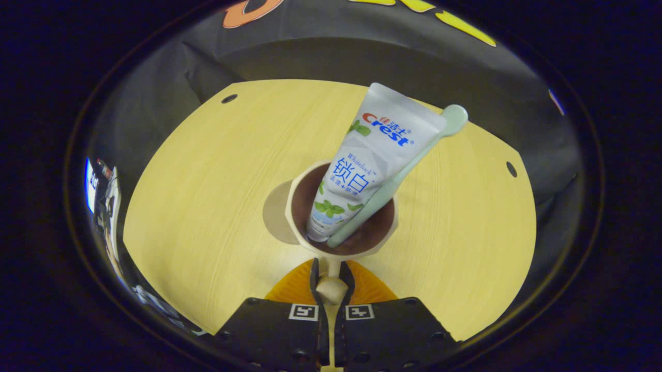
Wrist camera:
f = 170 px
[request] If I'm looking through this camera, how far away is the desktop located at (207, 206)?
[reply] Roughly 22.0 centimetres.
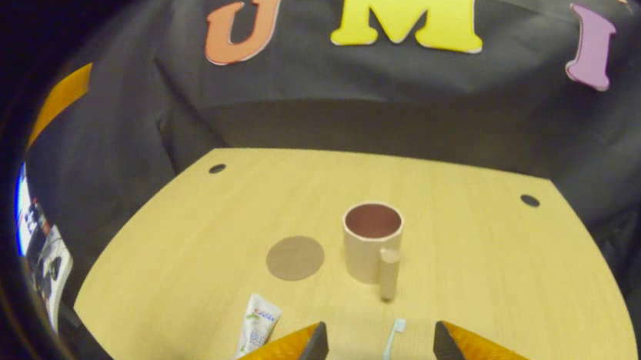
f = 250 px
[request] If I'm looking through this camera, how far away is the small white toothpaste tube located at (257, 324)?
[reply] Roughly 23.9 centimetres.
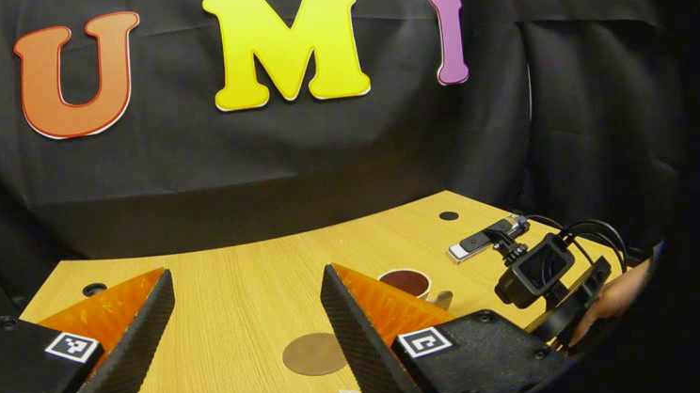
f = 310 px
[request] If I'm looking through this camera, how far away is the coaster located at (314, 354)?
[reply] Roughly 33.7 centimetres.
